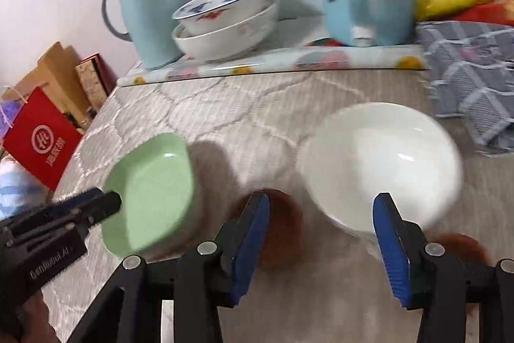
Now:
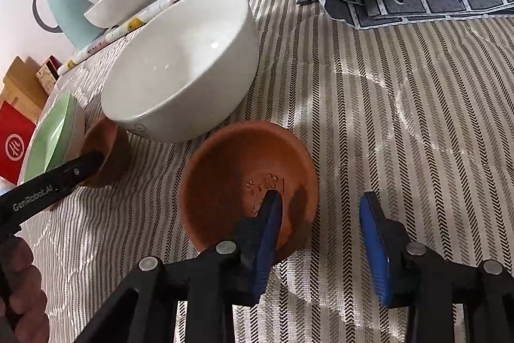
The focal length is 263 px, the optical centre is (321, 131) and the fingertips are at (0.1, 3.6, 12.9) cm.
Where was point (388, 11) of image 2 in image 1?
[503, 144]
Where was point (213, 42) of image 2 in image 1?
[399, 152]
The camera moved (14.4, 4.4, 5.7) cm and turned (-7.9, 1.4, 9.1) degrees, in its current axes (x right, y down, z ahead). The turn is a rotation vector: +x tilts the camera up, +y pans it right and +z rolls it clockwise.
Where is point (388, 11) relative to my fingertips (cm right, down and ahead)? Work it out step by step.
Match in image 1: (503, 144)
Lens distortion: too large to triangulate
Depth by eye: about 18.7 cm
Right of the camera: about 5.3 cm
Down from the camera: about -9.5 cm
Offset = (right, down, depth) - fingertips = (5.3, -9.5, 18.7) - (0.1, 3.6, 12.9) = (5.2, -13.1, 5.8) cm
Would the fingertips close on that exact spot? no
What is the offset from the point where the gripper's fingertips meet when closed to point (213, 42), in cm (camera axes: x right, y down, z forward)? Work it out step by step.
Match in image 1: (399, 152)
Lens distortion: too large to triangulate
Depth by eye: about 18.4 cm
Right of the camera: about -8.4 cm
Down from the camera: about -7.0 cm
Offset = (right, down, depth) - fingertips = (-8.4, -7.0, 18.4) - (0.1, 3.6, 12.9) = (-8.5, -10.6, 5.5) cm
Would the fingertips close on that exact spot? no
